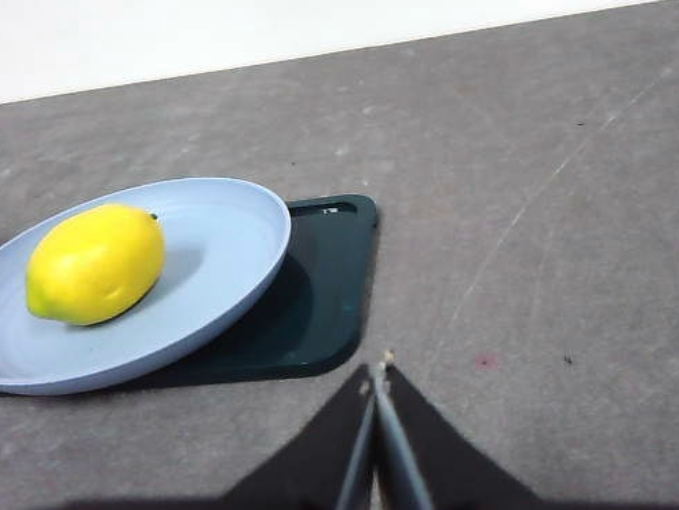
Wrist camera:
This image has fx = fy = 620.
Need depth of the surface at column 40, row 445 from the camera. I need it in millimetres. Approximately 300 mm.
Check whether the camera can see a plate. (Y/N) Y.
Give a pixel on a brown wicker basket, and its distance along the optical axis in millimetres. I don't see a brown wicker basket.
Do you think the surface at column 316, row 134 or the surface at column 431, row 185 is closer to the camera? The surface at column 431, row 185.
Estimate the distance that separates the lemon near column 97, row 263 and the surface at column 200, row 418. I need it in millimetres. Approximately 100 mm.
